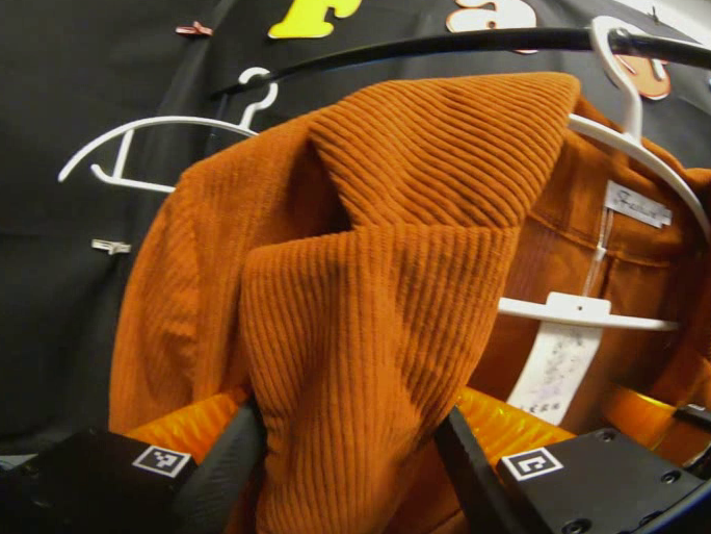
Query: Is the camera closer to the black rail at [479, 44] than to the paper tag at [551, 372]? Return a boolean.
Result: false
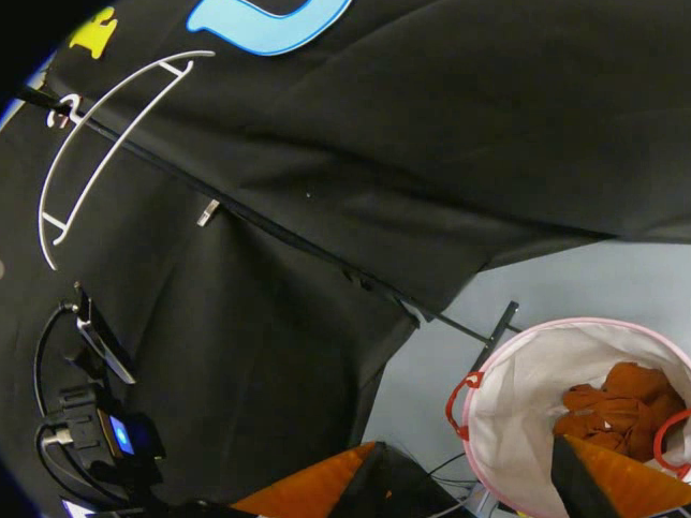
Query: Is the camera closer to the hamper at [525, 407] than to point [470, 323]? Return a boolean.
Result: true
